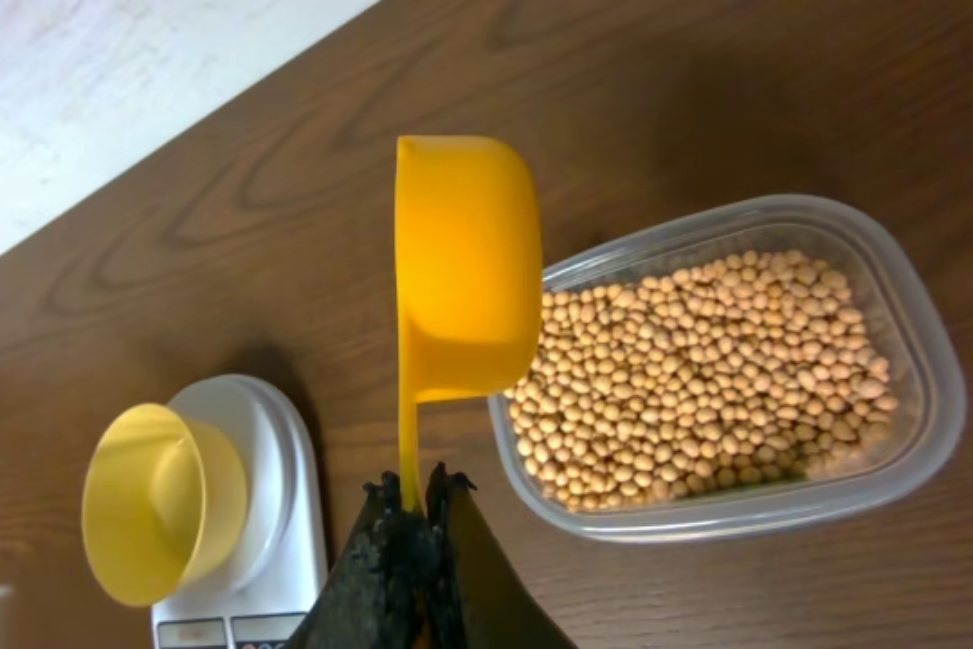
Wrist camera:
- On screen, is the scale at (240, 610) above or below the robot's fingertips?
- The scale at (240, 610) appears below the robot's fingertips in the photo.
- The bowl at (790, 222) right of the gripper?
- Yep.
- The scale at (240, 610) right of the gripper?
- Nope.
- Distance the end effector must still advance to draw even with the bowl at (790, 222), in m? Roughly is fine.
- About 0.15 m, forward only.
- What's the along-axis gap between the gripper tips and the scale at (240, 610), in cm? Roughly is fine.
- About 19 cm, forward only.
